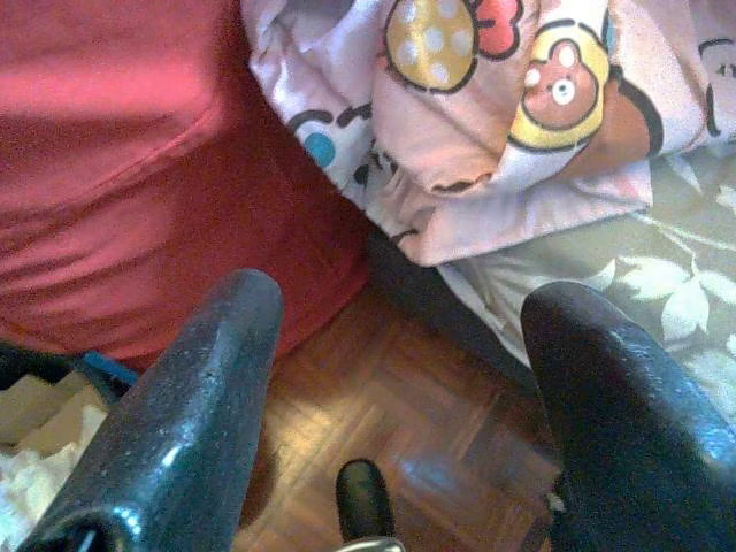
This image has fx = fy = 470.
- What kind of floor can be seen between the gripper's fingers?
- A brown wooden parquet floor
- Checking: how far is the surface at <30, 204> from my camera right now?
- 0.293 m.
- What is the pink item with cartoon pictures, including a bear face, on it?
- It is a piece of pink fabric with a cartoon print.
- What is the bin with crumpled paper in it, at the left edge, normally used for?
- Holding trash
- Between the wood floor at pixel <391, 391> and the surface at <593, 413>, which is further from where the shot was taken?
- The wood floor at pixel <391, 391>.
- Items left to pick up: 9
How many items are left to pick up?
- There are 9 items left to pick up.
